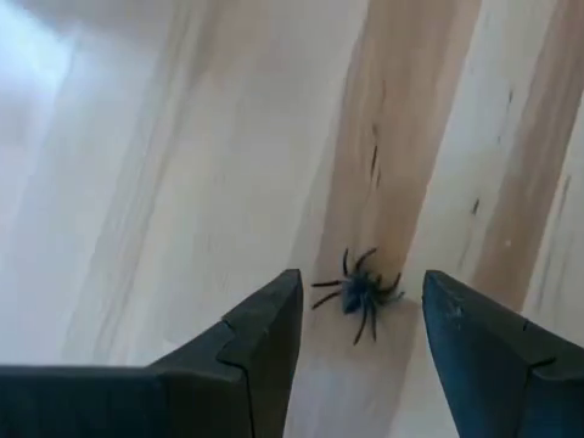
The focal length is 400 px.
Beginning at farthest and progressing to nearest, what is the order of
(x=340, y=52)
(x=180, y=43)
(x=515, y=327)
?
(x=180, y=43) → (x=340, y=52) → (x=515, y=327)

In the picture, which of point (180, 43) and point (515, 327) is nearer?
point (515, 327)

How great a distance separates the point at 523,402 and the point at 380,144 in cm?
10.9

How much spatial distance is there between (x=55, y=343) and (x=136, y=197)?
74 millimetres

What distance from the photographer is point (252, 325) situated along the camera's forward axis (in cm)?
7.3

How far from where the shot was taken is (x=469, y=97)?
14.2 centimetres

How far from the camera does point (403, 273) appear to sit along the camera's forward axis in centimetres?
14.3

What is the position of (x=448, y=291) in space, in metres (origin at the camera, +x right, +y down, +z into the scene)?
(0.036, 0.017, 0.086)

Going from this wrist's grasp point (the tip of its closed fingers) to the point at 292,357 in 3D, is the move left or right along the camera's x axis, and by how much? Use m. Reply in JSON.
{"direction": "left", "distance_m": 0.021}

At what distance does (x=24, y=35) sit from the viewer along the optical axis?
0.663 ft

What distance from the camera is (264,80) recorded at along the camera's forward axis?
0.17m

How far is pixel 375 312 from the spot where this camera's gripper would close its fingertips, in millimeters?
41

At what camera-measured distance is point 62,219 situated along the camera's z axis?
186 millimetres

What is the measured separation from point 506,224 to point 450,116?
45 millimetres

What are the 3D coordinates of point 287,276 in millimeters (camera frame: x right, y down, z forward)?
(-1, 14, 98)

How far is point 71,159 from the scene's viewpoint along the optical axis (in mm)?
188

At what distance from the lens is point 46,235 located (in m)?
0.19

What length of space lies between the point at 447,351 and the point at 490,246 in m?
0.07

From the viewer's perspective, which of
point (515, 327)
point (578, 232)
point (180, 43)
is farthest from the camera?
point (180, 43)

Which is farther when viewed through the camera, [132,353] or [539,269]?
[132,353]

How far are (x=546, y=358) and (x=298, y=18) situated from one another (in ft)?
0.51

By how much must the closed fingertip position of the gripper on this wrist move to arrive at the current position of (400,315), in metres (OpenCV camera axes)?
(0.019, 0.016, 0.034)

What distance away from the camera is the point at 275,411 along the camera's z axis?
76 mm

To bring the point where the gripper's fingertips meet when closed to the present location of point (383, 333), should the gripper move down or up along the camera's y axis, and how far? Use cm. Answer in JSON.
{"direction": "down", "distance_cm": 2.3}

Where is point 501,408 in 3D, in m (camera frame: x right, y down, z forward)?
(0.036, 0.033, 0.064)

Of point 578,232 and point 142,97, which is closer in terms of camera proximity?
point 578,232
